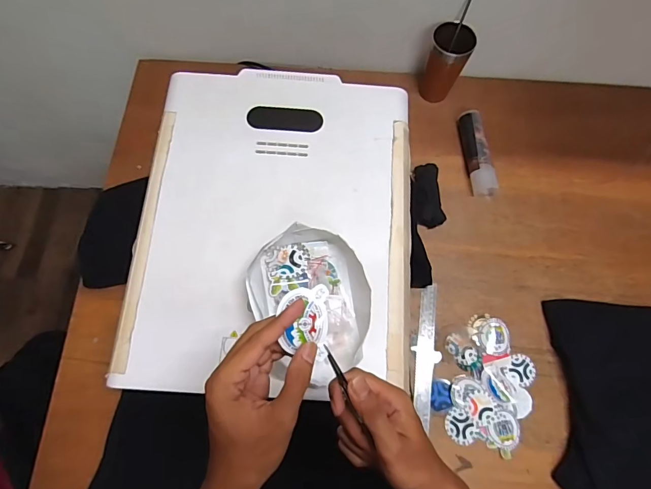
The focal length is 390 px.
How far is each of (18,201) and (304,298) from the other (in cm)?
183.4

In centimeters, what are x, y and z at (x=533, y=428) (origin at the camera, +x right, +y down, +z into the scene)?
(35.2, 31.0, 66.3)

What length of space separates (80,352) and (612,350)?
1.183 m

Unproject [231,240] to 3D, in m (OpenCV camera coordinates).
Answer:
(-0.139, -0.006, 0.577)

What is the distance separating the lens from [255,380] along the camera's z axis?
345 mm

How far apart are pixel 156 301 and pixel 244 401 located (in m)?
0.298

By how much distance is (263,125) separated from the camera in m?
0.636

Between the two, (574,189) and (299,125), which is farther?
(574,189)

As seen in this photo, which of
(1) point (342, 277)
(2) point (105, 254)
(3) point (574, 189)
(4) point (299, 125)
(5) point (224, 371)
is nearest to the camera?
(5) point (224, 371)

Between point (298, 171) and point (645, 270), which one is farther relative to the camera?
point (645, 270)

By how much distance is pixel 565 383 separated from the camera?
2.276 ft

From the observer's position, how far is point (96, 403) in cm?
65.8

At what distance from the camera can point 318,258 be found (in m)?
0.563

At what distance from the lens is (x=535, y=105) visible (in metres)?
0.853

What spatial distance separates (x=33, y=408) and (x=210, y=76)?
2.542 ft

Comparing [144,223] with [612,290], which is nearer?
[144,223]

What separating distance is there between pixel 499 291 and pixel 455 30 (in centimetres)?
50.7

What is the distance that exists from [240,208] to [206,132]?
142mm

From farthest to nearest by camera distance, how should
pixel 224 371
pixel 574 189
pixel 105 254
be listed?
pixel 574 189, pixel 105 254, pixel 224 371

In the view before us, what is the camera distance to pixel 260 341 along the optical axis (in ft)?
1.029

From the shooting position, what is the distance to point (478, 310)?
0.727 meters

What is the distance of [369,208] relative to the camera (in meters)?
0.599

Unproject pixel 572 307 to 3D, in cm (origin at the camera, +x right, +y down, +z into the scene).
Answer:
(64.5, 16.5, 102.7)
